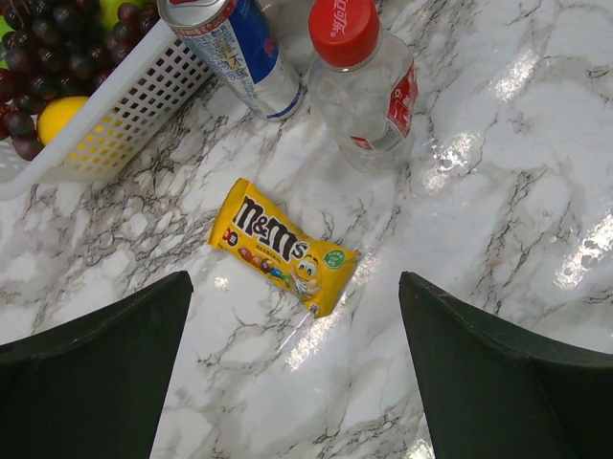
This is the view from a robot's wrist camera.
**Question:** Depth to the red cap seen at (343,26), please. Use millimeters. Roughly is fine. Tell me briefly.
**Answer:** I'd say 156 mm.

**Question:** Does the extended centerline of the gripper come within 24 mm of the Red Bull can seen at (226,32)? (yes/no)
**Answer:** No.

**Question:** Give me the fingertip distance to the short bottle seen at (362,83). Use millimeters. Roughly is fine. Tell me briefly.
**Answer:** Around 103 mm, I'd say.

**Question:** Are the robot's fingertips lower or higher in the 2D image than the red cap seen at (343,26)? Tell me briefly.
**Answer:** The robot's fingertips are lower in the 2D image.

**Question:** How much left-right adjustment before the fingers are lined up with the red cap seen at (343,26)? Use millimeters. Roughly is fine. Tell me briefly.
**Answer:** 21 mm to the right, more or less.

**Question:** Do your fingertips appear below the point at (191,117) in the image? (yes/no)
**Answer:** Yes.

